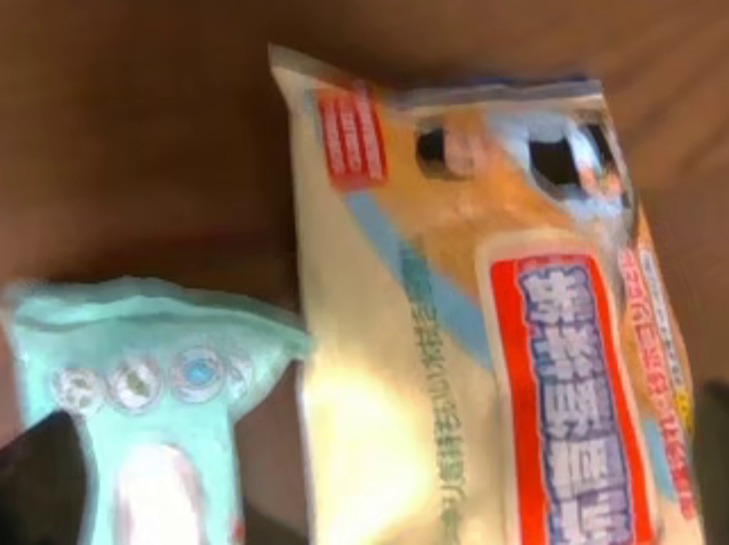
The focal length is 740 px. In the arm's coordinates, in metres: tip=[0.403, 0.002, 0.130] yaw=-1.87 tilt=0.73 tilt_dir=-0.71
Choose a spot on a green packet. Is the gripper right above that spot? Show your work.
Green packet: pixel (157, 357)
Going straight down, the gripper lands at: (237, 414)
Gap right in the image: about -0.021 m
Gap up in the image: about 0.014 m
Image right, in the arm's axes = (cos(yaw), sin(yaw)) = (cos(-1.87), sin(-1.87)) = (-0.295, -0.956)
Image up, in the arm's axes = (-sin(yaw), cos(yaw)) = (0.956, -0.295)
Move = gap right * image right + gap up * image up = -0.021 * (-0.295, -0.956) + 0.014 * (0.956, -0.295) = (0.020, 0.016) m
New position = tip + move = (0.403, 0.002) + (0.020, 0.016) = (0.423, 0.018) m
Length of the move = sqrt(0.020^2 + 0.016^2) = 0.026 m
Lined up (within 0.02 m)? 0.026 >= 0.02, so no
